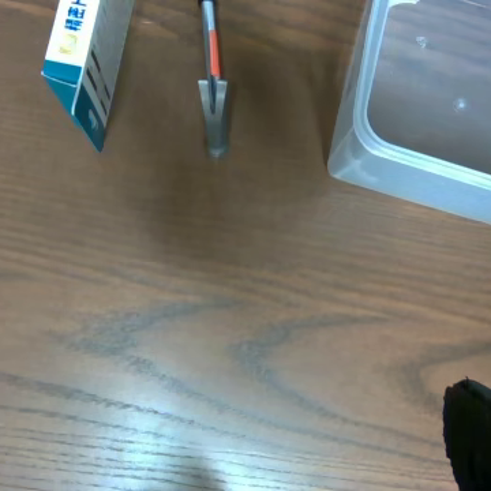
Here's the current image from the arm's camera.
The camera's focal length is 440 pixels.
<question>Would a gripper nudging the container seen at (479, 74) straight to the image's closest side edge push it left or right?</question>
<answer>right</answer>
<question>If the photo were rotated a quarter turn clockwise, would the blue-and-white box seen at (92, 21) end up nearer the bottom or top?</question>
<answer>top</answer>
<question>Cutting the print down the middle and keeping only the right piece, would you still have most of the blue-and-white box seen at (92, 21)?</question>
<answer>no</answer>
